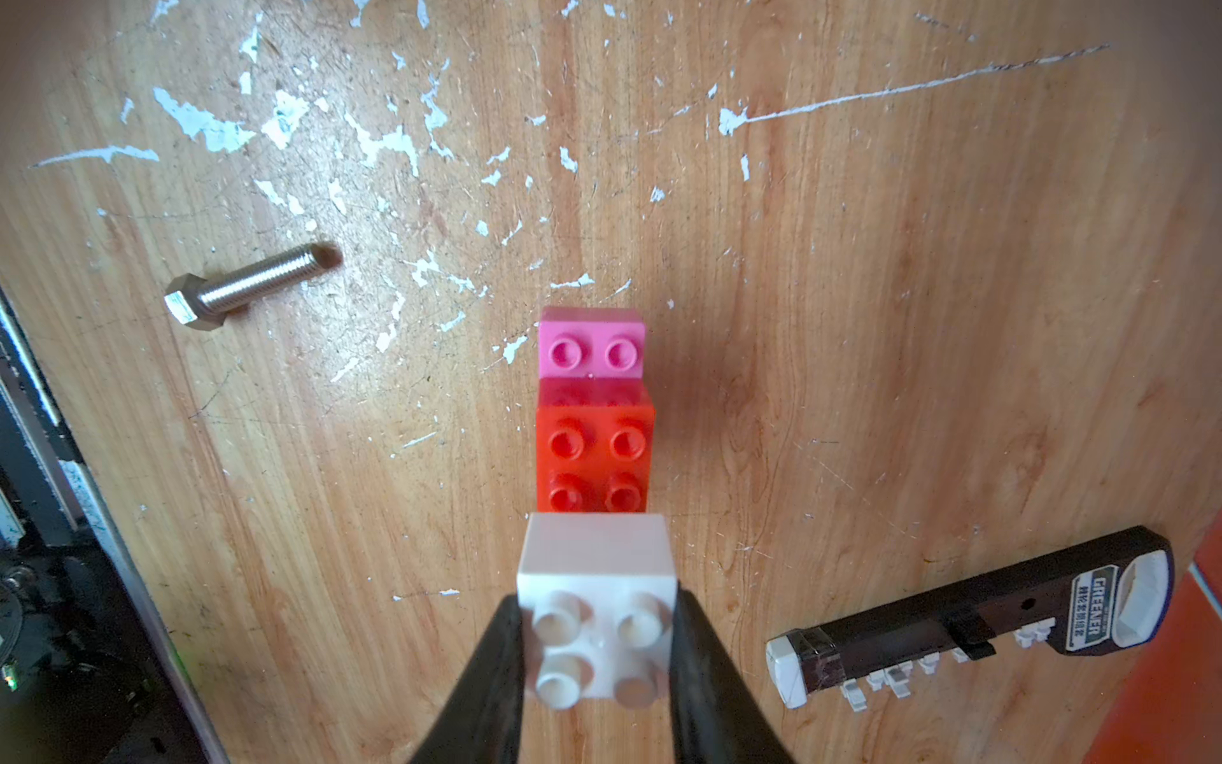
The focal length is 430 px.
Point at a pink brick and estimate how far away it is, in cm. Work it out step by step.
Location: (592, 340)
Edge pixels: (539, 342), (644, 343)
Size in pixels = sqrt((644 - 539)^2 + (343 - 342)^2) = 105 px
Real size ≈ 3.1 cm
Depth = focal length * real size / size in pixels = 430 * 3.1 / 105 = 12.7 cm
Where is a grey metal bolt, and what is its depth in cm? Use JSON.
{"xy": [201, 300], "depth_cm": 19.3}
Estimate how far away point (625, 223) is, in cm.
21.0
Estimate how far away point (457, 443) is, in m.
0.243
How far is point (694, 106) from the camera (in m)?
0.195
